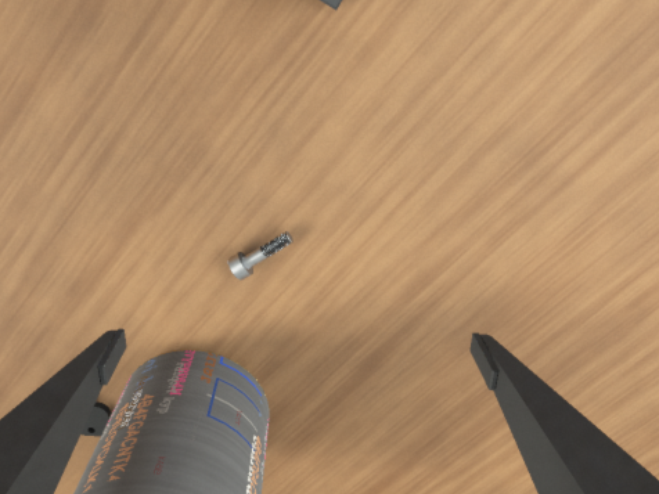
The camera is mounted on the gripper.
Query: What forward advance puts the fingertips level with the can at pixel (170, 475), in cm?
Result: I'd say 3 cm.
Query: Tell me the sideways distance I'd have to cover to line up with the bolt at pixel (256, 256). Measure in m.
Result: It comes to 0.02 m to the left.
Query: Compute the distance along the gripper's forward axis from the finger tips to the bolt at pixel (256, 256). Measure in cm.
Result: 10 cm forward.
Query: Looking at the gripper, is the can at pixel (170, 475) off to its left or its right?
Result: Left, as far as I can tell.
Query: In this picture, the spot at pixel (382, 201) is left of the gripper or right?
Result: Right, as far as I can tell.
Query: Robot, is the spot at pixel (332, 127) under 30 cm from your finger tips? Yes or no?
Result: Yes
